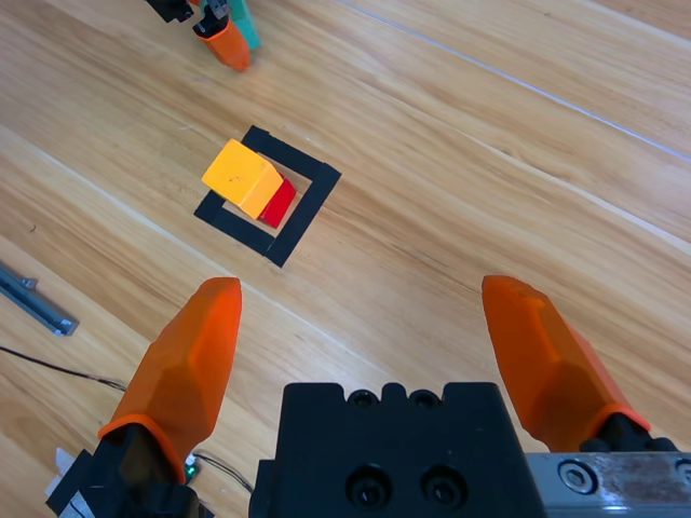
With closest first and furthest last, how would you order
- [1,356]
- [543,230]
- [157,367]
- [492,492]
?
[492,492] < [157,367] < [543,230] < [1,356]

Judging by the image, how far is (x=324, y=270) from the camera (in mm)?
373

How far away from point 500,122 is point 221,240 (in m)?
0.273

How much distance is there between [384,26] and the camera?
16.00 inches

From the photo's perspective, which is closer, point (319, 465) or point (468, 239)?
point (319, 465)

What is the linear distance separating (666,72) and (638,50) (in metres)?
0.031

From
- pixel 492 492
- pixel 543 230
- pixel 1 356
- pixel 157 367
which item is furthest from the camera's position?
pixel 1 356

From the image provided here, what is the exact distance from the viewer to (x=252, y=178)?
309mm

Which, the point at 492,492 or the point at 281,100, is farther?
the point at 281,100

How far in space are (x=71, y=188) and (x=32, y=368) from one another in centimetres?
17.6

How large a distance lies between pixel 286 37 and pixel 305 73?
0.047 metres

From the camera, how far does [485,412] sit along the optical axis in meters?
0.080

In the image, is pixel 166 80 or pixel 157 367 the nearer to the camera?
pixel 157 367

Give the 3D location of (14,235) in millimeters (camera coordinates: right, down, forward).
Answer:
(-328, -32, 415)

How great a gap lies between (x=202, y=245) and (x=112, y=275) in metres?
0.091

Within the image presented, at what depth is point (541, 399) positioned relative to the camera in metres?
0.113

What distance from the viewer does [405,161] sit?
15.00 inches

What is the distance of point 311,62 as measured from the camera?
0.410 m

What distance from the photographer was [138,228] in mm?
401

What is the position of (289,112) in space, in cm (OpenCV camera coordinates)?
(-5.3, -14.8, 40.3)

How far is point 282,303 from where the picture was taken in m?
0.372

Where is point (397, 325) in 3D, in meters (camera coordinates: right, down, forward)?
(0.044, 0.048, 0.358)

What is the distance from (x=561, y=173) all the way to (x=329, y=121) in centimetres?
21.2
